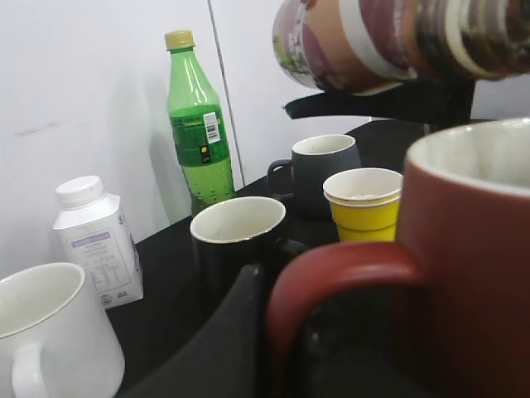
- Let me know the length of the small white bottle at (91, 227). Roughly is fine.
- 122 millimeters.
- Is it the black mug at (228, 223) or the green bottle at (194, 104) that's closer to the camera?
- The black mug.
